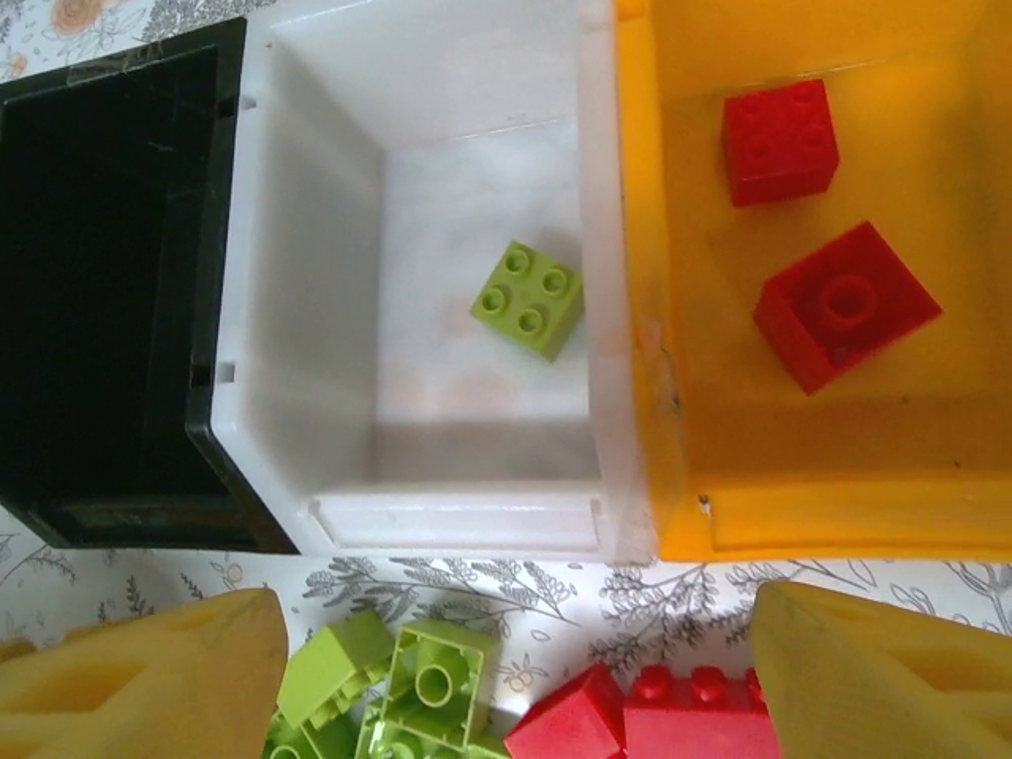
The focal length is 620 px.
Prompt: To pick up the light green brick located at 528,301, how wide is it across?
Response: 35 mm

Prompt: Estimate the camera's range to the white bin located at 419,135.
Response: 257 mm

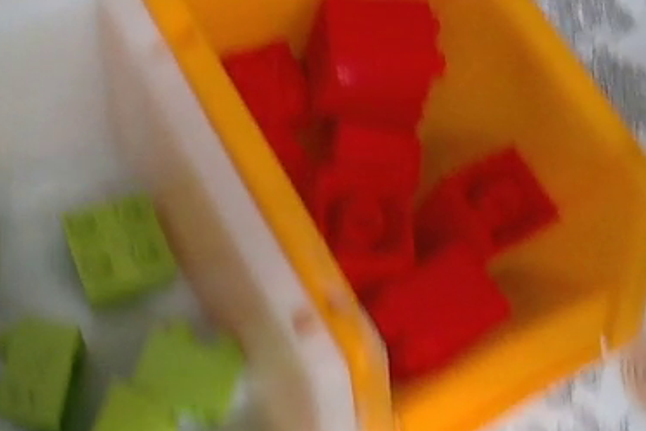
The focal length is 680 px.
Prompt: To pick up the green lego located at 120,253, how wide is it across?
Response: 30 mm

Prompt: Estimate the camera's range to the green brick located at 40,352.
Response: 203 mm

